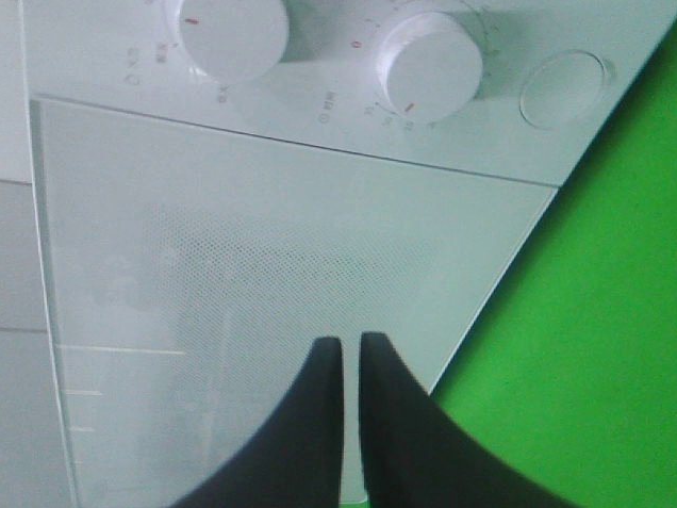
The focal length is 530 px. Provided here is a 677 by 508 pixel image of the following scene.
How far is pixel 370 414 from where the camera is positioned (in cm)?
8.6

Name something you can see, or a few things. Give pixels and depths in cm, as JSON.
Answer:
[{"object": "round button", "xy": [567, 86], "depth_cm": 21.5}]

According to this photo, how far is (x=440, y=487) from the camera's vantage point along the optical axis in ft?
0.215

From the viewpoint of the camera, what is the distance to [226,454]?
0.410m

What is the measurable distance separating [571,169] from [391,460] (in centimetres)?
21.0

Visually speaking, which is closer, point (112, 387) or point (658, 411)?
point (658, 411)

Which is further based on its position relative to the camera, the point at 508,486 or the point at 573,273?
the point at 573,273

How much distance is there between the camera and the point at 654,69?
0.757ft

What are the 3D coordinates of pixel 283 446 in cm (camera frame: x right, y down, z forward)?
(-0.7, 2.6, 7.4)

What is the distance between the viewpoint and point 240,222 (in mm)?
253

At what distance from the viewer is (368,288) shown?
290 mm

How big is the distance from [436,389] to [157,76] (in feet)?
0.906

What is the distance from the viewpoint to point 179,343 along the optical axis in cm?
31.0

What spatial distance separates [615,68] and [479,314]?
0.168 m

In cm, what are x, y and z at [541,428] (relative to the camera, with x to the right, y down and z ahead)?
(10.2, 8.8, 27.3)

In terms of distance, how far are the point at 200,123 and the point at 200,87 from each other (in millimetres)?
16

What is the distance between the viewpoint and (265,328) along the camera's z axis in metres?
0.305

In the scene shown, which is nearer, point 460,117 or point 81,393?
point 460,117
